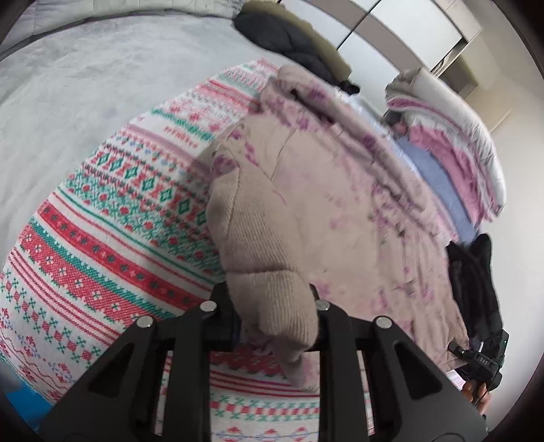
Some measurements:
- the spot at pixel <387, 293> or the spot at pixel <411, 188> farther away: the spot at pixel <411, 188>
- real distance the spot at pixel <411, 188> to the spot at pixel <159, 148>: 42.5 centimetres
- distance camera to the spot at pixel <318, 99>: 27.9 centimetres
- 3D dist the spot at pixel <181, 285> to the spot at pixel <190, 223>: 4.6 centimetres
- distance camera to the spot at pixel <159, 148>: 16.0 centimetres
- camera-to-spot at pixel <431, 160> distance: 66.9 centimetres
- the spot at pixel <190, 223> camera range: 14.6 centimetres
- the spot at pixel <181, 285> depth (from camera): 12.1 centimetres
